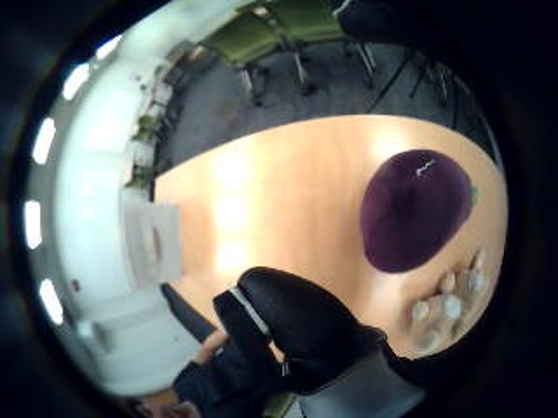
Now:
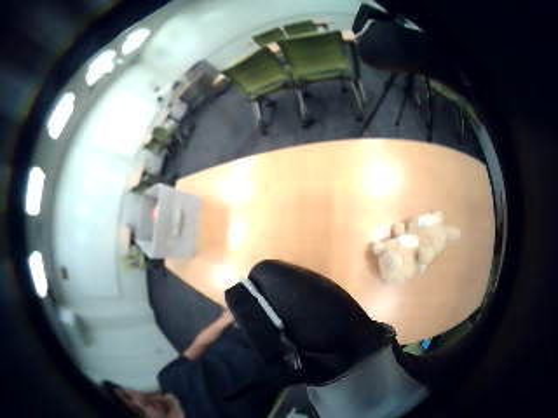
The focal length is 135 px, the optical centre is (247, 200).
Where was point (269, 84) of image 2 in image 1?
[258, 48]
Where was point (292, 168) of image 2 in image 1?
[298, 167]
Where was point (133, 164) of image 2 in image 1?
[124, 157]
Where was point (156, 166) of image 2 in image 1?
[147, 155]
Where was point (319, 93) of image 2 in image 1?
[319, 57]
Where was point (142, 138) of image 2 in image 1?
[128, 131]
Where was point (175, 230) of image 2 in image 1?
[152, 256]
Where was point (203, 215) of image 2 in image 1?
[183, 229]
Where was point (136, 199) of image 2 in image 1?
[133, 194]
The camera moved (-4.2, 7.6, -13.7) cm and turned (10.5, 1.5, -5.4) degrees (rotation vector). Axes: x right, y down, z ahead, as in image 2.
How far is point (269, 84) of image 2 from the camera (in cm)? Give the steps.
Match in image 1: (258, 48)
Lens distortion: too large to triangulate
Depth ≈ 98.2 cm
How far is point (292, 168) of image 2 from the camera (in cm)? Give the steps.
Match in image 1: (298, 167)
Lens distortion: small
Without the rotation = (298, 167) rotated by (-10.5, -1.5, 5.4) degrees = (294, 197)
Shift in y = 197 - 168 = 29 px
Pixels from centre = 197 - 200 = -3 px
Depth = (focal length × move down - pixels from centre × move ahead) / shift = (135 × 7.6 - (-3) × (-13.7)) / 29 = (1026 - 41.1) / 29 = 984.9 / 29 = 34.0 cm
